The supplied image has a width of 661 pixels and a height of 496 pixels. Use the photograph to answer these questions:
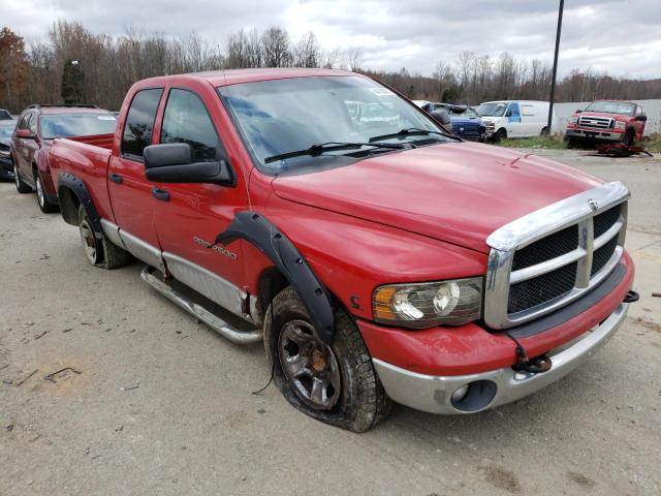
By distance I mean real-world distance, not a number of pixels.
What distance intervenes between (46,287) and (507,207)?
4704mm

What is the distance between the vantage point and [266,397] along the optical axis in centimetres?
325

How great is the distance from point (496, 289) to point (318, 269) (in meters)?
0.82

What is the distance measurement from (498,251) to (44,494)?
2.35m

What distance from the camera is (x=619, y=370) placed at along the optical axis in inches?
133

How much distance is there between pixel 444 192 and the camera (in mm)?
2607

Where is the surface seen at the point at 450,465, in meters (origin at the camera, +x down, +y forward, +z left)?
(1.05, 2.60, -0.58)

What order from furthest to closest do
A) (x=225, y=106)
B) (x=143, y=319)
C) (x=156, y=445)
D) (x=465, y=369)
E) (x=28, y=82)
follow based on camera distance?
1. (x=28, y=82)
2. (x=143, y=319)
3. (x=225, y=106)
4. (x=156, y=445)
5. (x=465, y=369)

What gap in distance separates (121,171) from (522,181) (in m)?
3.27

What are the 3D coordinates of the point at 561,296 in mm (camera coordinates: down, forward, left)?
(233, 2596, -1118)

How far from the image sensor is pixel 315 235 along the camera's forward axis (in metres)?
2.63

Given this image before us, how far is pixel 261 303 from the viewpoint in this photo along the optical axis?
10.5 ft

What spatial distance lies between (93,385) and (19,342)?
3.67ft

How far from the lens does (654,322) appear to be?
4.04m

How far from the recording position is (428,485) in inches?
97.0

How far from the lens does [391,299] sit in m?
2.32

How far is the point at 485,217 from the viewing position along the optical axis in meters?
2.38

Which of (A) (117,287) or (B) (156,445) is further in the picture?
(A) (117,287)

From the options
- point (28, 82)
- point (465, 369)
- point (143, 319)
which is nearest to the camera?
point (465, 369)

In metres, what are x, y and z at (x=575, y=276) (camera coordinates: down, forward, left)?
(0.14, 2.63, -1.20)

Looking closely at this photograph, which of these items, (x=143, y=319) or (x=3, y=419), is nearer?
(x=3, y=419)

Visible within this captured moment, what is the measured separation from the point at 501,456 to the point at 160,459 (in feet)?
5.60

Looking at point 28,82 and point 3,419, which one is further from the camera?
point 28,82
